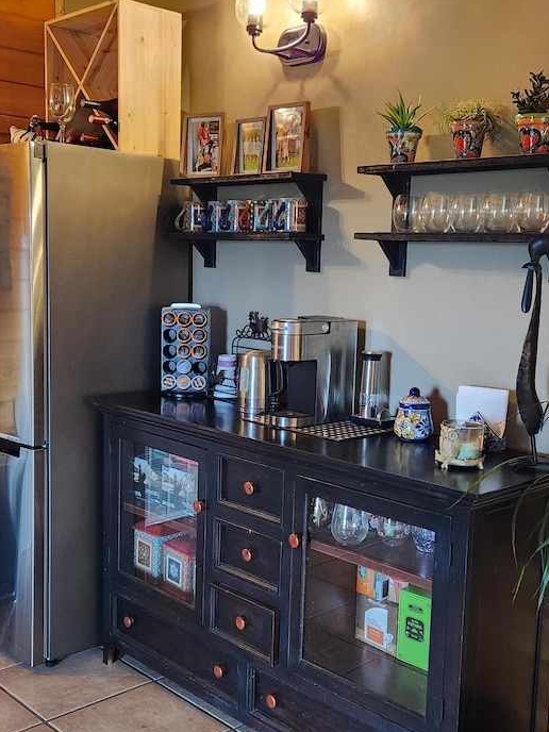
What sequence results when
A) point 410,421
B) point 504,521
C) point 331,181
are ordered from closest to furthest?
point 504,521
point 410,421
point 331,181

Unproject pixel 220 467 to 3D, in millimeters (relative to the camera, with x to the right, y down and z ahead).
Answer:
(-154, 290, 2503)

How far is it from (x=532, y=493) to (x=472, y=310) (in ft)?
1.94

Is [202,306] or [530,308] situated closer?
[530,308]

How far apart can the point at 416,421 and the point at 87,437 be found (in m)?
1.16

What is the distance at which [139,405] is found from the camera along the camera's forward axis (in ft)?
9.21

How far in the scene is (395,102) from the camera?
8.57ft

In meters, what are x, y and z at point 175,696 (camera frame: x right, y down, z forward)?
(-0.31, 1.04, 2.74)

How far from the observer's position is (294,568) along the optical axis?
229cm

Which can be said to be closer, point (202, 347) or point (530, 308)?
point (530, 308)

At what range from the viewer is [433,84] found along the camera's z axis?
2.51 metres

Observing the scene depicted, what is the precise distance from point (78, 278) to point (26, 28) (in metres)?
1.30

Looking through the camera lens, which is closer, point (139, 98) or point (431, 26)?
point (431, 26)

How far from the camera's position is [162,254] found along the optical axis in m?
3.16

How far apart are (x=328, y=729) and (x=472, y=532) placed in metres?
0.74

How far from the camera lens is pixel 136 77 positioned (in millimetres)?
3103

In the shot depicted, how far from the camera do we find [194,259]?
3297 millimetres

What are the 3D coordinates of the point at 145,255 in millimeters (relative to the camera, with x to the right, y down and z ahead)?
(-453, -386, 3088)

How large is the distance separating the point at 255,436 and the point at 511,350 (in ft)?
2.38

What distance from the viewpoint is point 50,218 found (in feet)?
9.04

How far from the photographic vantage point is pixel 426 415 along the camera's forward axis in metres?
2.39

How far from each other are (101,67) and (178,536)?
6.01 ft

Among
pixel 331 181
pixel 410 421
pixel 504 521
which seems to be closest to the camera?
pixel 504 521
